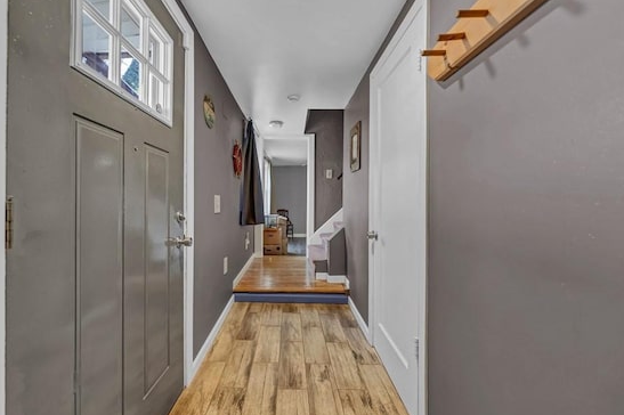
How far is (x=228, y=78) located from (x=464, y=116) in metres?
2.20

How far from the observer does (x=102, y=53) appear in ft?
3.17

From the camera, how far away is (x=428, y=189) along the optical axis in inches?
54.0

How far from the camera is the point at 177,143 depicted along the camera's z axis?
1.57m

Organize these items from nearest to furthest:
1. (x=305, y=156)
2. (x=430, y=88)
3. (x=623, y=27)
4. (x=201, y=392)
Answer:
(x=623, y=27) < (x=430, y=88) < (x=201, y=392) < (x=305, y=156)

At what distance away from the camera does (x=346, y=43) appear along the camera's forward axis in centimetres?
207

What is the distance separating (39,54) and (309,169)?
12.5 feet

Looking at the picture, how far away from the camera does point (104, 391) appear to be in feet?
3.22

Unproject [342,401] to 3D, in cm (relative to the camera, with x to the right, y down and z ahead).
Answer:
(16, 103, 165)

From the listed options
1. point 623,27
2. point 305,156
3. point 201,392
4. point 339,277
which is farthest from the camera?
point 305,156

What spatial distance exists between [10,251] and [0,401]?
309 mm

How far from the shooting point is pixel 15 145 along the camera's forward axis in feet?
2.09

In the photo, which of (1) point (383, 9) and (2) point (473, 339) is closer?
(2) point (473, 339)

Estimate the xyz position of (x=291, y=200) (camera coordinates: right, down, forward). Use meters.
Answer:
(-0.69, -0.25, 9.73)

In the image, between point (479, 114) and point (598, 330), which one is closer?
point (598, 330)

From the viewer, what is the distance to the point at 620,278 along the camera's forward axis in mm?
598

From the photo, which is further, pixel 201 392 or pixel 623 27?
pixel 201 392

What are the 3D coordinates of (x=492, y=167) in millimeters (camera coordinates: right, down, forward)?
(545, -125, 947)

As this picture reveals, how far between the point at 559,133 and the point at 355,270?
238cm

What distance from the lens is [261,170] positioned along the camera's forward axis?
17.4ft

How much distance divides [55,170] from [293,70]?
6.84ft

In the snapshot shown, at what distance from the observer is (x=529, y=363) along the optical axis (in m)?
0.82

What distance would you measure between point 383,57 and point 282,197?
7889mm
